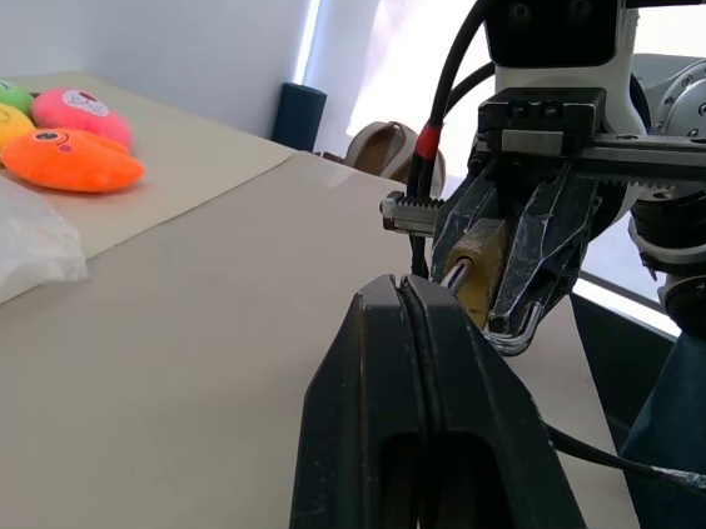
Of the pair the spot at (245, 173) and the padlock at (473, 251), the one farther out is the spot at (245, 173).
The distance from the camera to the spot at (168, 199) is 18.3 inches.
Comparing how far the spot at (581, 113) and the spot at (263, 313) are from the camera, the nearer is the spot at (581, 113).
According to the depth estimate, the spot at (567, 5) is 5.9 inches from the camera.
